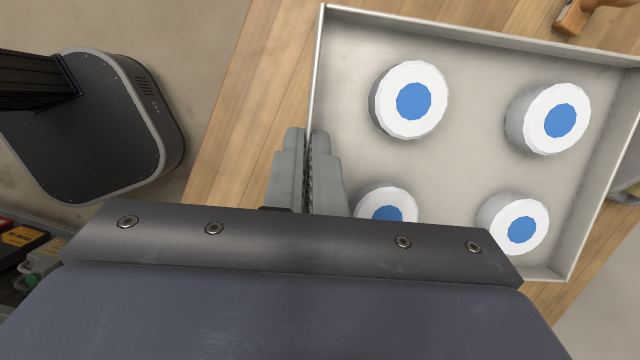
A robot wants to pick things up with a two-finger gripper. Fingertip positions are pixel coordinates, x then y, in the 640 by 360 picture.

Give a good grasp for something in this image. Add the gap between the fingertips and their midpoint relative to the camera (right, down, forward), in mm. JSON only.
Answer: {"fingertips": [[495, 152], [581, 83]], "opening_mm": 64, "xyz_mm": [137, -38, 170]}

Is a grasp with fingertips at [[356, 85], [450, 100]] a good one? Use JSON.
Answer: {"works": true}

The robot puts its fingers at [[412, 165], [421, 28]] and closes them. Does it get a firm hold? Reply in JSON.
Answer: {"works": false, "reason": "blocked"}

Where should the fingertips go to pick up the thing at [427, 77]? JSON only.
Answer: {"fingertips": [[391, 149], [421, 49]]}

